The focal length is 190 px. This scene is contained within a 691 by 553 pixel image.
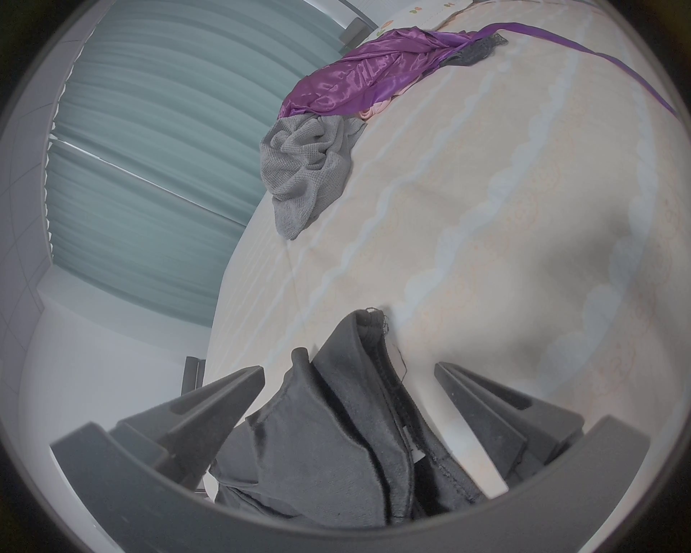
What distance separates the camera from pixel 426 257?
109mm

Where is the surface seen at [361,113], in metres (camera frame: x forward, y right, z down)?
(0.256, 0.027, -0.279)

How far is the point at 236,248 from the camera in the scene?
3.983ft

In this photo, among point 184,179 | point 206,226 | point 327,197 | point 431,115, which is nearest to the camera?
point 431,115

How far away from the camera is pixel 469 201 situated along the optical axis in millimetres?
97

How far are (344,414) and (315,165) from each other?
269 mm

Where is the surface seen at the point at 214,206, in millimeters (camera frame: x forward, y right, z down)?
(1255, -1049, -564)

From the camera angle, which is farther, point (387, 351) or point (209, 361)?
point (209, 361)

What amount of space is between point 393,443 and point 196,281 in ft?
7.131

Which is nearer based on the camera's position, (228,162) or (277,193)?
(277,193)

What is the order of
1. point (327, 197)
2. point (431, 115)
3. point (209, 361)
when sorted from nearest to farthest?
1. point (431, 115)
2. point (327, 197)
3. point (209, 361)

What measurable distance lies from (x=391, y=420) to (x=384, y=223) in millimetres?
135

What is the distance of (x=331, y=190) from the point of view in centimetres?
21.7

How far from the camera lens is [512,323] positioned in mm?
64

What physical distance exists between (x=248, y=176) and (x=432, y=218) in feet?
5.003

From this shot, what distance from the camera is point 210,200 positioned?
1.212 m

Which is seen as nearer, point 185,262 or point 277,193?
point 277,193

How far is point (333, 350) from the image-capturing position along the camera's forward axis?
4.63 inches

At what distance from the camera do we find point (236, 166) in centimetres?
112.7

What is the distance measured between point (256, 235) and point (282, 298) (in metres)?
0.476

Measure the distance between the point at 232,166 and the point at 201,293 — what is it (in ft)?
4.491

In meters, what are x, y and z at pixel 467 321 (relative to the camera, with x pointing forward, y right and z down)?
(0.080, 0.060, 0.021)

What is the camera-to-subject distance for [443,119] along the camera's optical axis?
132mm
